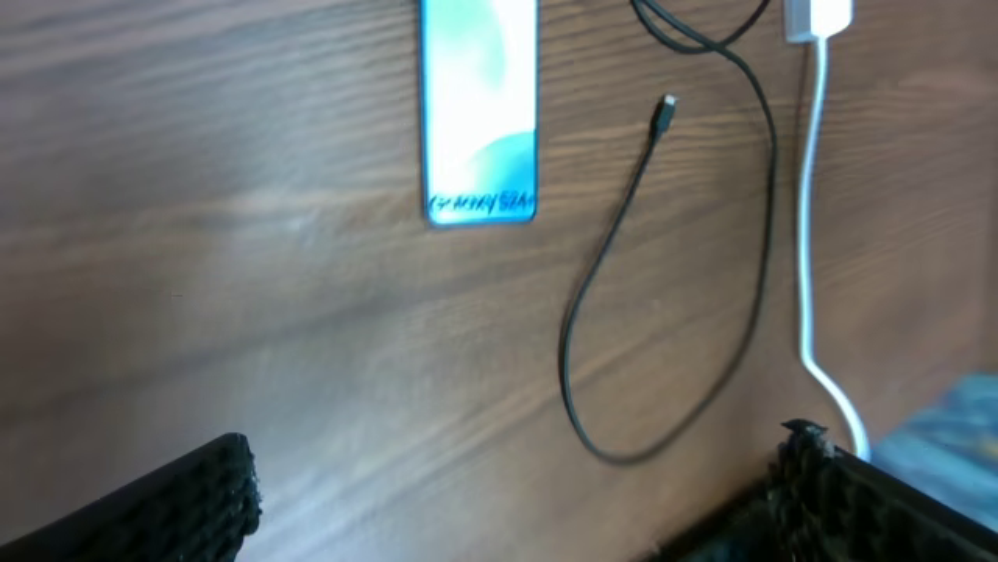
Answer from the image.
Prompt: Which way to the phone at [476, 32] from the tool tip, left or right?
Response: left

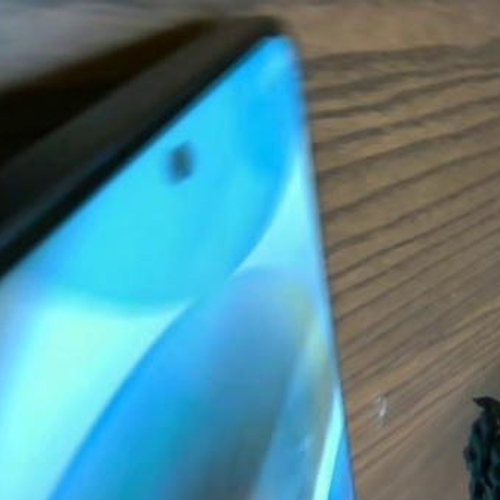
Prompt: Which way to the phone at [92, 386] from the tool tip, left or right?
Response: left

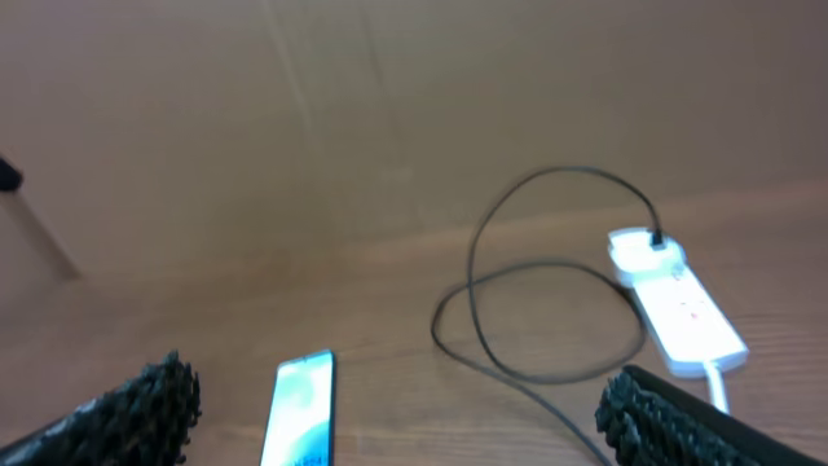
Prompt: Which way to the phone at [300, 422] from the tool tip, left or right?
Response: left

